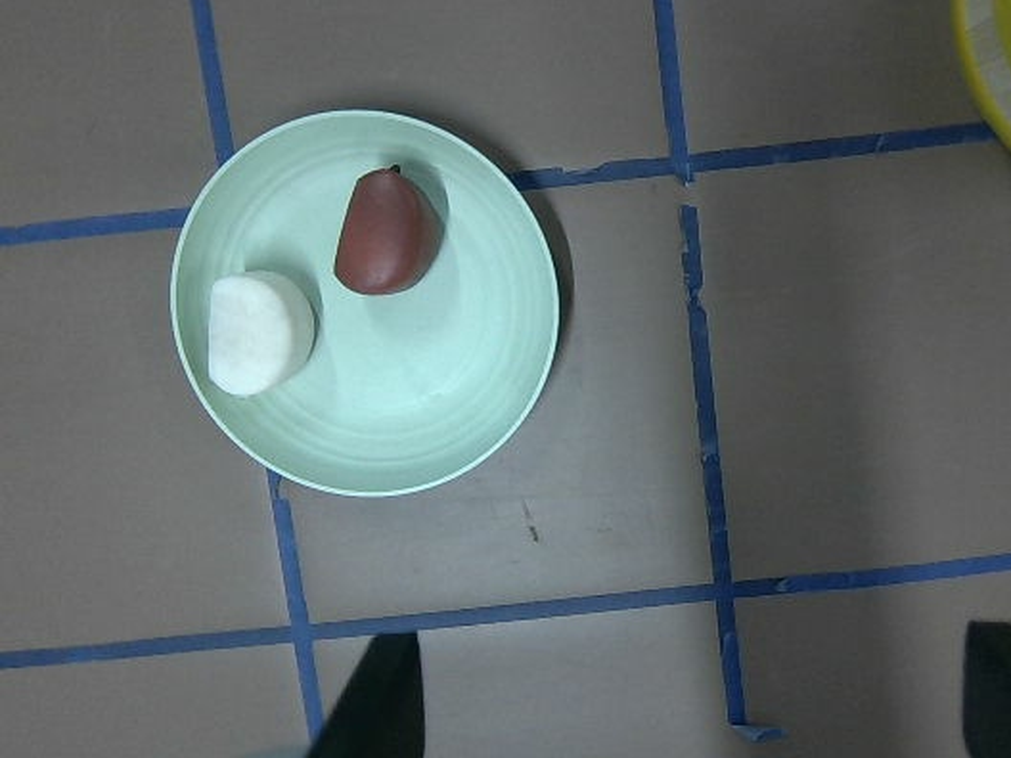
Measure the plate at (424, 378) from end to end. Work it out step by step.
Actual span ≈ 19.9 cm
Edges: (171, 303), (558, 303)
Span in pixels = 558 - 171 = 387 px
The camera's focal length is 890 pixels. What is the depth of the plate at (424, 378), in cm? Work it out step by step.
Distance = focal length × actual span / span in pixels = 890 × 19.9 / 387 = 45.8 cm
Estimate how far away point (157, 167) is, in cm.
47.5
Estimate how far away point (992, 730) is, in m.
0.136
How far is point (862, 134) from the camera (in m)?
0.468
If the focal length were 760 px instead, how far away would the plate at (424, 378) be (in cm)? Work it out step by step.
Distance = focal length × actual span / span in pixels = 760 × 19.9 / 387 = 39.1 cm
